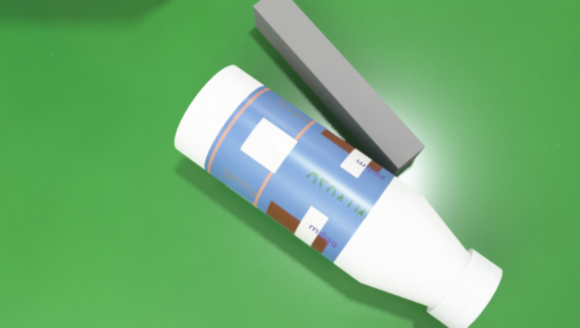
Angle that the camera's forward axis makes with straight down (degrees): 13°
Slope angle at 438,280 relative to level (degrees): 27°
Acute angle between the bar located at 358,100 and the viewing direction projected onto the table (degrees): 40°
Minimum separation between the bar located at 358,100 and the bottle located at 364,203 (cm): 0.4cm
